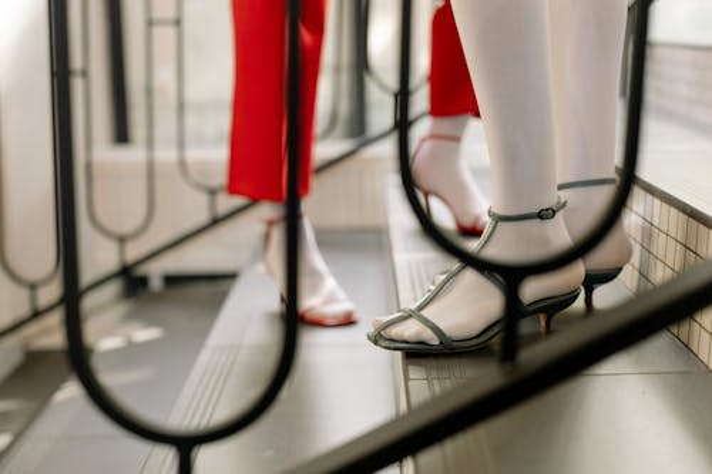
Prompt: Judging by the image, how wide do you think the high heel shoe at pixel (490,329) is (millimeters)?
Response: 83mm wide.

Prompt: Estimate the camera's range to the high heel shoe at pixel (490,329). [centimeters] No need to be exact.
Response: I'd estimate 137cm.

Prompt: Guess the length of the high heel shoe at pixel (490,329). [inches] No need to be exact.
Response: It measures roughly 10in.

